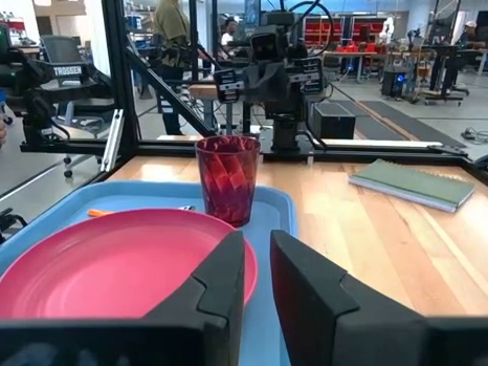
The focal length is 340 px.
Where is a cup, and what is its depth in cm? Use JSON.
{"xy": [228, 179], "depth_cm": 45.4}
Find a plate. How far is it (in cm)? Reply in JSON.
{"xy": [106, 278], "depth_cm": 37.1}
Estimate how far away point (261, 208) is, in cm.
53.9
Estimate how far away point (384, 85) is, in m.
5.26
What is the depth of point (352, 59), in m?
5.21
